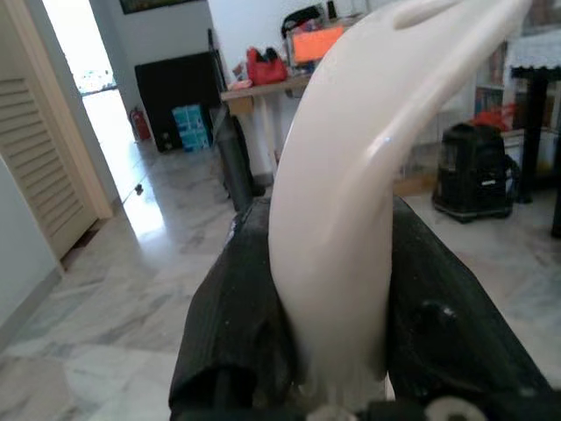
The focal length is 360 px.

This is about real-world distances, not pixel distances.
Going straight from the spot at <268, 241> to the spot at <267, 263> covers 0.004m.
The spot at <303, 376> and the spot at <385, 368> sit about 0.016m from each other.
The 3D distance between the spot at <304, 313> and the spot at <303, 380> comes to 0.015m.
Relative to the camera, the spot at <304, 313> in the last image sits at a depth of 0.062m.
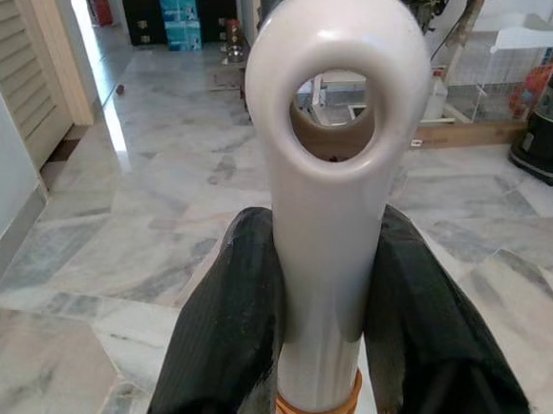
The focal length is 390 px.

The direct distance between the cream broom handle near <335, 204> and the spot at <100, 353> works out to 1.038m.
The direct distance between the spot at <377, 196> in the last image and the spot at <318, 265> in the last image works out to 0.016m.
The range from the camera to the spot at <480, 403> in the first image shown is 0.077m.
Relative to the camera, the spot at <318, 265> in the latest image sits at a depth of 0.070m.
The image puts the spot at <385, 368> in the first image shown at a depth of 0.067m.
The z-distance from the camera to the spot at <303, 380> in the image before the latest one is 0.066m.
